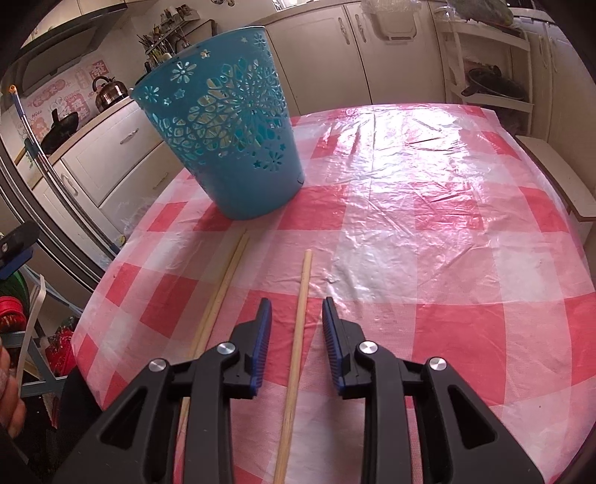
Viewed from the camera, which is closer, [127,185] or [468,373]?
[468,373]

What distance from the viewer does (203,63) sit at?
0.328ft

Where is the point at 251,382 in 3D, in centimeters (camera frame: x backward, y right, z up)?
(-6.8, -1.6, -4.6)

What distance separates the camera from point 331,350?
0.296 ft

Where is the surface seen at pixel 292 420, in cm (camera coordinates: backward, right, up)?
(-9.2, -0.3, -8.7)

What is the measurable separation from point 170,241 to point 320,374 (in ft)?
0.721

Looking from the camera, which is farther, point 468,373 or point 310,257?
point 310,257

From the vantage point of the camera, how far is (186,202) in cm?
28.6

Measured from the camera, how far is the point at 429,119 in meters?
0.237

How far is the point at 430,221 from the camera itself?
0.145 m

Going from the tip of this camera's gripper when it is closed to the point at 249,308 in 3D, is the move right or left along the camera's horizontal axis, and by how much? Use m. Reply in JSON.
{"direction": "left", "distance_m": 0.034}

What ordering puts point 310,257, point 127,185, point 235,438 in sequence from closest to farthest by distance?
point 235,438 < point 310,257 < point 127,185

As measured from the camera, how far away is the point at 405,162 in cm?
19.6

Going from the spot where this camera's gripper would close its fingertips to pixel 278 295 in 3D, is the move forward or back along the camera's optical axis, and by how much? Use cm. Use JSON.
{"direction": "forward", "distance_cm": 1.9}

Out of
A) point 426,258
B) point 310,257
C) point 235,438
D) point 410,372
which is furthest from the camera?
point 310,257

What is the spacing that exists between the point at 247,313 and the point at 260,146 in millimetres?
125

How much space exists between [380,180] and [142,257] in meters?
0.284

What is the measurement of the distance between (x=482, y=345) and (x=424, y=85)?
1.142 meters

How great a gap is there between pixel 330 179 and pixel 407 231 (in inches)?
3.84

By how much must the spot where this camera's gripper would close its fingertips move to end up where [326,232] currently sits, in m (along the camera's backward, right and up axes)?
(-0.042, 0.020, 0.049)

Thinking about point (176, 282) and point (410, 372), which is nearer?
point (410, 372)

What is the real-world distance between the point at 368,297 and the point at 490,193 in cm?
14.3

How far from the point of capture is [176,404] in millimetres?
60

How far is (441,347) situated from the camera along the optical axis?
9.2 centimetres

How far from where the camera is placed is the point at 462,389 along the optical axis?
0.051 m

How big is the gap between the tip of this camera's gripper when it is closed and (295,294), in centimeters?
1.7

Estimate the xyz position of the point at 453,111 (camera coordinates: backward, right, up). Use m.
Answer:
(-0.236, 0.232, 0.207)
